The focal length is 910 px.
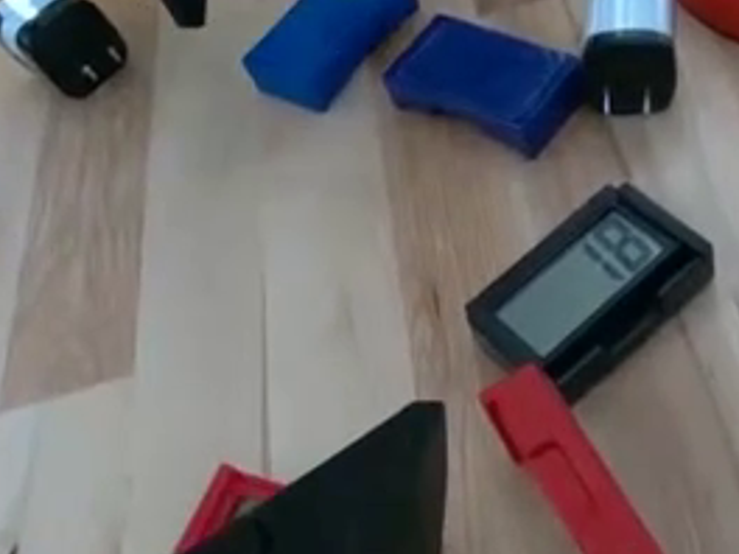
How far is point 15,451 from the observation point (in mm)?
298

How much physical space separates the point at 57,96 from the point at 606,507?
0.986ft

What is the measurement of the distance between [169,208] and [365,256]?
8.2 centimetres

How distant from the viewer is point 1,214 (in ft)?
1.204

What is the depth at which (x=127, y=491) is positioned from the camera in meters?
0.275

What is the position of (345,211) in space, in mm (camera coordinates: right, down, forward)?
(-6, -22, 308)

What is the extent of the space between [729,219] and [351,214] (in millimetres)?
122

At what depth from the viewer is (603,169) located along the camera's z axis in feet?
0.920

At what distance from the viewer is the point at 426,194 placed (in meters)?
0.300

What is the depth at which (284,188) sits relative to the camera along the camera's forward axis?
12.77 inches

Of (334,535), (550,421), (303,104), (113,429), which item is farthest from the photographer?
(303,104)

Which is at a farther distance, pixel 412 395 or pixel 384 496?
pixel 412 395

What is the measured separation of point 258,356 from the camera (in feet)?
0.938

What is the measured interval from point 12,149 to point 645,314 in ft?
0.873

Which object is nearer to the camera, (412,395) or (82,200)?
(412,395)

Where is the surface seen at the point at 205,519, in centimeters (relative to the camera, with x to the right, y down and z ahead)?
(-4.0, 6.1, 24.2)

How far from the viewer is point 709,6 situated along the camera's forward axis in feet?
0.957

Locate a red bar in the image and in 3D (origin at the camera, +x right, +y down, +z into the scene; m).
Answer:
(586, 502), at (0.046, 0.048, 0.188)
